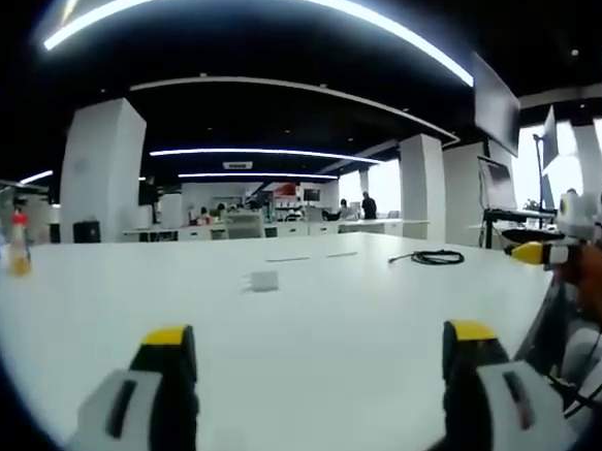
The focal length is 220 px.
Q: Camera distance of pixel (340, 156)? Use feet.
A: approx. 18.2 ft
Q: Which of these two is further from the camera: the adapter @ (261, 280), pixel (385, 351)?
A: the adapter @ (261, 280)
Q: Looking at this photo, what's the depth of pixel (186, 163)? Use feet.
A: approx. 17.0 ft
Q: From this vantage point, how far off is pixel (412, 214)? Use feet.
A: approx. 14.1 ft
